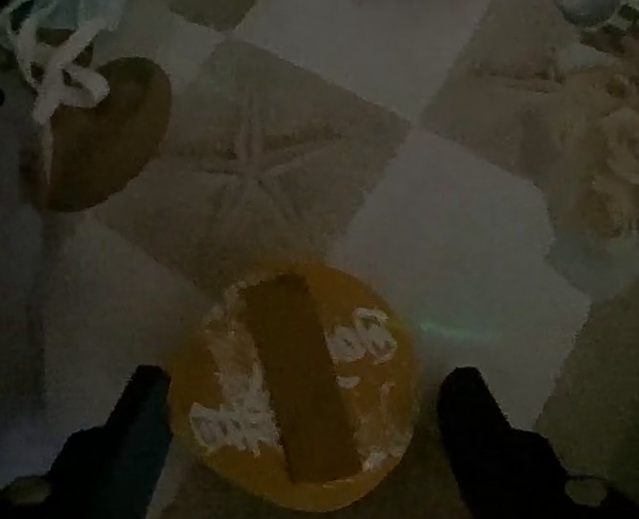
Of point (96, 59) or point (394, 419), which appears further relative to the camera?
point (96, 59)

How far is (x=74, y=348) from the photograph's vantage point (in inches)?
5.44

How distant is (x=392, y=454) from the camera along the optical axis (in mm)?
113

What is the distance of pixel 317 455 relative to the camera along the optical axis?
0.364 feet

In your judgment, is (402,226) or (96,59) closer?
(402,226)

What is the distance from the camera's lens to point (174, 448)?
130mm

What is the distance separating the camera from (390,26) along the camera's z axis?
0.531ft

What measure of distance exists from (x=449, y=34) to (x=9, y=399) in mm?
150

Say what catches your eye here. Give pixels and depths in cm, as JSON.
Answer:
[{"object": "round yellow sponge-like disc", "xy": [295, 385], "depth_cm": 11.6}]

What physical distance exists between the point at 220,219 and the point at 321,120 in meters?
0.038

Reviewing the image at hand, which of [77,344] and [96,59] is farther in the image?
[96,59]

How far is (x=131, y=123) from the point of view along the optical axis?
0.515 ft

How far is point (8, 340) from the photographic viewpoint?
11.4cm

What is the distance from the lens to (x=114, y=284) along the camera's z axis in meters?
0.143

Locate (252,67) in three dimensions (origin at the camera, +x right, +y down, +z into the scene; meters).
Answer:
(-0.019, -0.055, 0.160)

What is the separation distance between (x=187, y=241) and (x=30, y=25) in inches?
3.63

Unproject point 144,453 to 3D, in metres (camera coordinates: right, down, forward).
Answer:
(-0.032, 0.036, 0.100)

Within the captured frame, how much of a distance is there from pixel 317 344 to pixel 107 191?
0.244 feet
